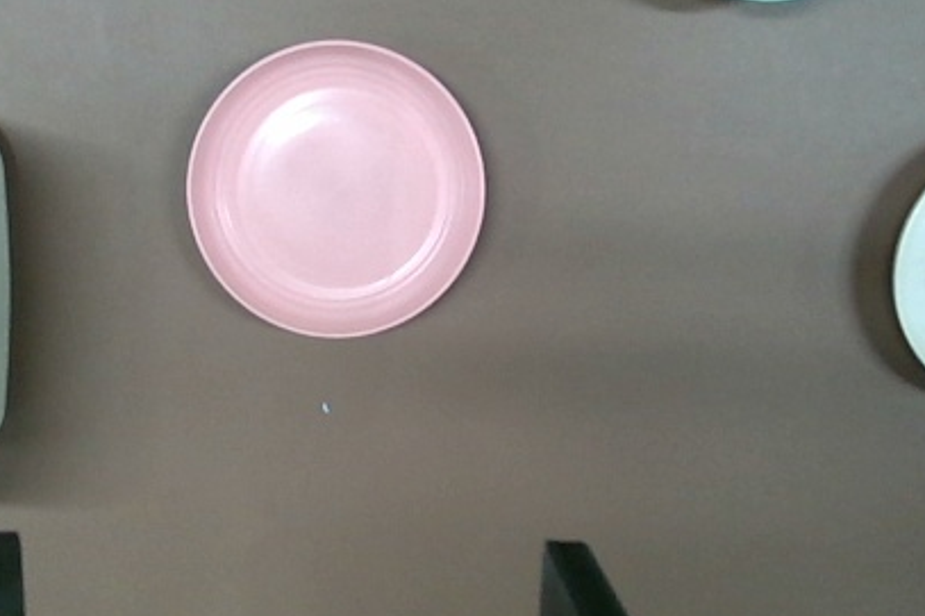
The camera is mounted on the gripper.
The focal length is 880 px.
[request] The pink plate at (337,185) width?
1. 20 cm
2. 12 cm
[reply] 1.
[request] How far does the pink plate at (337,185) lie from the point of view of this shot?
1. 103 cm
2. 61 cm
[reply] 2.
